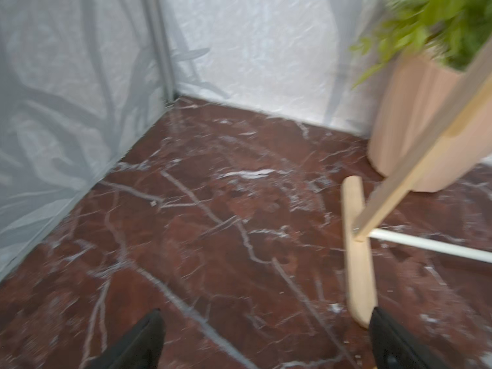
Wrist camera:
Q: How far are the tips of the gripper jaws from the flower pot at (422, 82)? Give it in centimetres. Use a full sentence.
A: The distance from the fingertips to the flower pot is 33.5 centimetres.
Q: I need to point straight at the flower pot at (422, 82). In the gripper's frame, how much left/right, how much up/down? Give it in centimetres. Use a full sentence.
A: The in-plane displacement from the gripper axis to the flower pot at (422, 82) amounts to 20.4 centimetres right and 8.1 centimetres up.
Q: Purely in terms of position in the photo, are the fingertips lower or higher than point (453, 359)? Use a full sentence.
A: The fingertips are higher in the photo.
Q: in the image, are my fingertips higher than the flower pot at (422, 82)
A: No.
